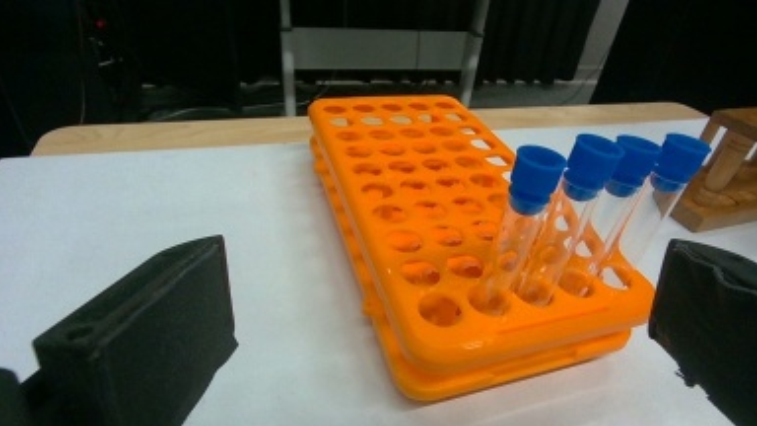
Prompt: If I'm looking through this camera, how far away is the end test tube @ column 683, row 154?
1: 15.9 cm
2: 7.2 cm
3: 4.8 cm
4: 10.7 cm
Response: 1

Prompt: From the camera's point of view, is the blue cap @ column 541, row 162 or the orange rack farther away?
1: the blue cap
2: the orange rack
Response: 2

Prompt: Find the true width of the blue cap @ column 541, row 162.
Response: 1.5 cm

Prompt: Looking at this picture, how long is the blue cap @ column 541, row 162?
1: 2.3 cm
2: 5.0 cm
3: 1.1 cm
Response: 1

Prompt: how far is the end test tube @ column 683, row 154 from the blue cap @ column 541, row 162 in real life
1: 8.9 cm
2: 4.3 cm
3: 3.0 cm
4: 6.2 cm
Response: 4

